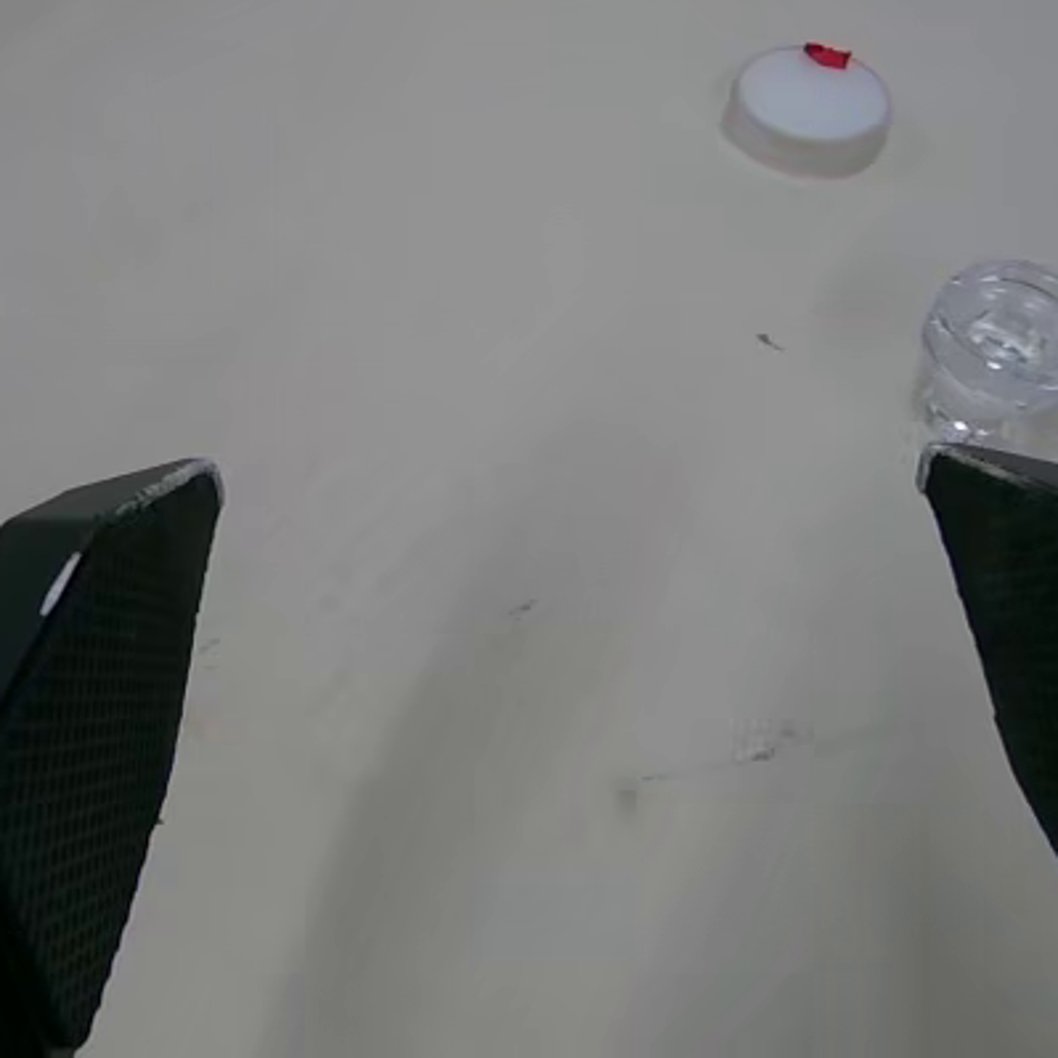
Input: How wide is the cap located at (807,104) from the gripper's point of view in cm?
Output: 3.8
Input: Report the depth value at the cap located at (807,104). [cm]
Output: 24.6
